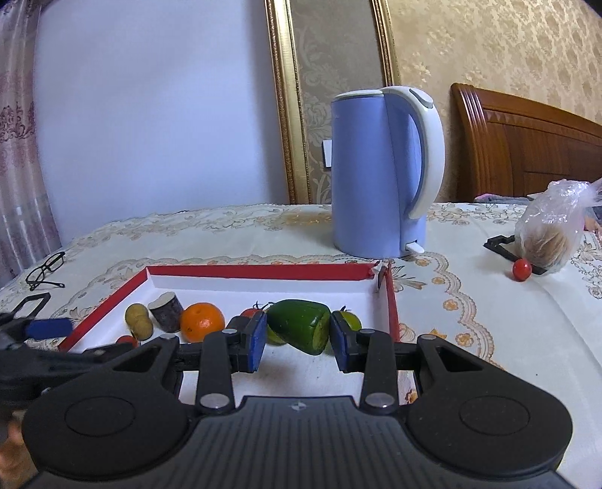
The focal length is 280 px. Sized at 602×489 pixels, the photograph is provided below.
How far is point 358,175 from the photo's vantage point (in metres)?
0.355

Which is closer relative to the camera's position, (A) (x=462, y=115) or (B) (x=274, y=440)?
(B) (x=274, y=440)

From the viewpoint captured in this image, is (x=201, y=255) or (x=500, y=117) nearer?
(x=201, y=255)

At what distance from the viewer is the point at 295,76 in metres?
0.767

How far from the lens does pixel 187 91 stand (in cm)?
86.5

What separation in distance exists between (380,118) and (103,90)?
3.842ft

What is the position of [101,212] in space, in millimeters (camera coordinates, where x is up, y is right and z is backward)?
(176, -887, -1038)

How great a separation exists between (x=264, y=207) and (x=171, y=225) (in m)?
0.239

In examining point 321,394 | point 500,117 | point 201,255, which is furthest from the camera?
point 500,117

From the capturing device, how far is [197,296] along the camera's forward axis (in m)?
0.335

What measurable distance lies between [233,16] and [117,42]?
51.6cm

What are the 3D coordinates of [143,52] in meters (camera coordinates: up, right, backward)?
(0.789, -0.610, -0.779)

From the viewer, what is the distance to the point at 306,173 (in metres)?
0.894

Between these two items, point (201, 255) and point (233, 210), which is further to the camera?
point (233, 210)

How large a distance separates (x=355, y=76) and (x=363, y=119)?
61.0 centimetres

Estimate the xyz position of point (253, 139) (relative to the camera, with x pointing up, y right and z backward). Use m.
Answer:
(0.398, -0.160, -0.942)

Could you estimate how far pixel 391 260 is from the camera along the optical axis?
14.88 inches

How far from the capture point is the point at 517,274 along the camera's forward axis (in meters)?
0.275

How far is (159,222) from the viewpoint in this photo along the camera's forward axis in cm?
70.5

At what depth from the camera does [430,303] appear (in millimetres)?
274

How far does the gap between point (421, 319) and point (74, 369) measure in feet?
0.934

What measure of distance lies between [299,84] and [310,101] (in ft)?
0.225

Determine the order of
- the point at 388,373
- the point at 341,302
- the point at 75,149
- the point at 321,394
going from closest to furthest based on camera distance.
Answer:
1. the point at 388,373
2. the point at 321,394
3. the point at 341,302
4. the point at 75,149
